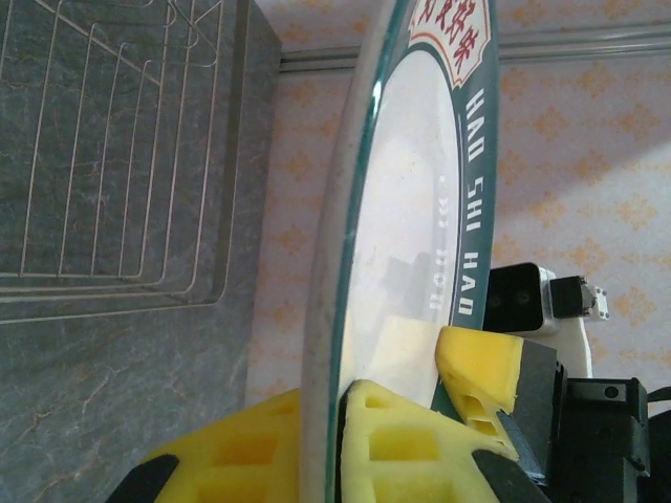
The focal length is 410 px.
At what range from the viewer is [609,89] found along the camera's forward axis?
64.9 cm

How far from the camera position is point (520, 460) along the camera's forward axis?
0.543ft

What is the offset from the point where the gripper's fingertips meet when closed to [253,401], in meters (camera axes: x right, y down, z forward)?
(-0.143, 0.241, 0.664)

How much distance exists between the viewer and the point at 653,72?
634mm

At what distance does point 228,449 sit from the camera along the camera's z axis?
0.07 meters

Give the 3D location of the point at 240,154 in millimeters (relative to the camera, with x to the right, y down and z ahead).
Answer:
(-137, -149, 627)

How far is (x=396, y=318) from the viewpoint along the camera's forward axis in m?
0.14

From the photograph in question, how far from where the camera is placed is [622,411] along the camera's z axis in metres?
0.19

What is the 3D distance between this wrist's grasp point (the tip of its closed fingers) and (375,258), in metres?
0.05

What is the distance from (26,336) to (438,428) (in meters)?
0.36

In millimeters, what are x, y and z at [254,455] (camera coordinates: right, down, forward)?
(-13, 36, 72)

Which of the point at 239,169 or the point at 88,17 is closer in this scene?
the point at 88,17

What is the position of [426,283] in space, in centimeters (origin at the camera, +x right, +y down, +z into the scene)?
(3.9, 1.3, 16.8)

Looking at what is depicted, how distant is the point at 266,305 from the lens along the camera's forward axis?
76.8 centimetres

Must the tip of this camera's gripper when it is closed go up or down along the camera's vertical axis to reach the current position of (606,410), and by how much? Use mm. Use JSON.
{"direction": "down", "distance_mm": 40}

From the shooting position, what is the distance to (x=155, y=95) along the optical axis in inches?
17.39

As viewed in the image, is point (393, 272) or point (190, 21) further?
point (190, 21)

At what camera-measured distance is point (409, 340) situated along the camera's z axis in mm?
156

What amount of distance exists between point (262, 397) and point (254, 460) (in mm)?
729

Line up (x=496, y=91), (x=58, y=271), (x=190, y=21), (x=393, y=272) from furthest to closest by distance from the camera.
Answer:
(x=190, y=21) > (x=58, y=271) > (x=496, y=91) > (x=393, y=272)

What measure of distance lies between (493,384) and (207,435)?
13.2cm

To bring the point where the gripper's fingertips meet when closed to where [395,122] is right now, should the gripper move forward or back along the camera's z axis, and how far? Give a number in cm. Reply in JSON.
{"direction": "forward", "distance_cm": 2.9}

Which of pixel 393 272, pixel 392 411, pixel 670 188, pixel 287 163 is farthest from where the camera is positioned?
pixel 287 163

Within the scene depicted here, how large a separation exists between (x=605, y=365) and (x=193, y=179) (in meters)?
0.65

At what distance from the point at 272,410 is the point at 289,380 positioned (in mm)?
699

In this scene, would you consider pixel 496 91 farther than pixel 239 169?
No

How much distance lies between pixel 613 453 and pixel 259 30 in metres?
0.69
